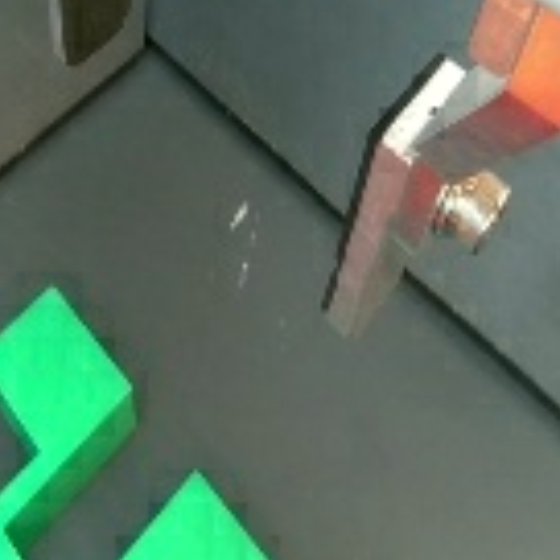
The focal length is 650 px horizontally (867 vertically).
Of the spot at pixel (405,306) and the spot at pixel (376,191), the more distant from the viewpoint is the spot at pixel (405,306).
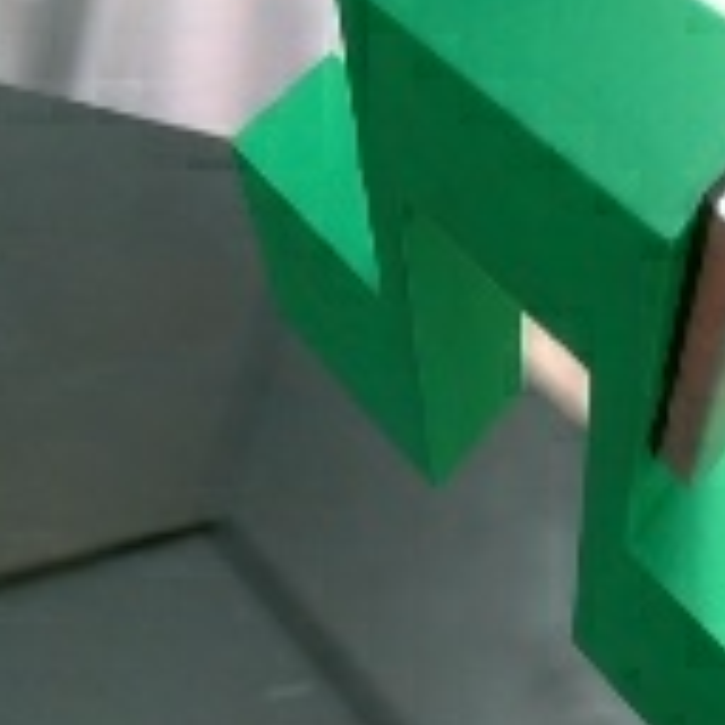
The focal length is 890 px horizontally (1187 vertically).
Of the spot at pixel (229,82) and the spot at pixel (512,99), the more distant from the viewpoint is the spot at pixel (229,82).
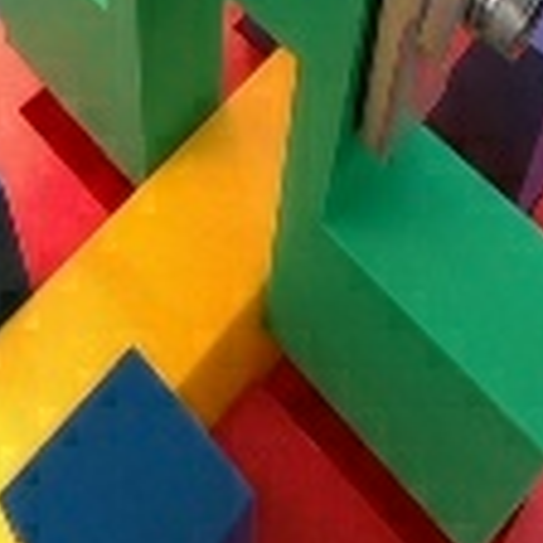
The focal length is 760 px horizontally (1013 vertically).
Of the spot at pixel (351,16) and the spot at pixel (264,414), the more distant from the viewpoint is the spot at pixel (264,414).
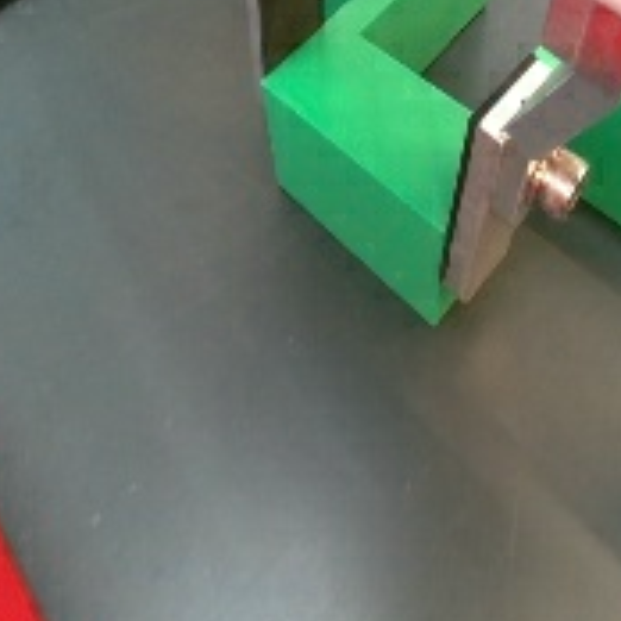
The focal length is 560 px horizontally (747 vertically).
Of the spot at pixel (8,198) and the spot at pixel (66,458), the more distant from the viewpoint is the spot at pixel (8,198).
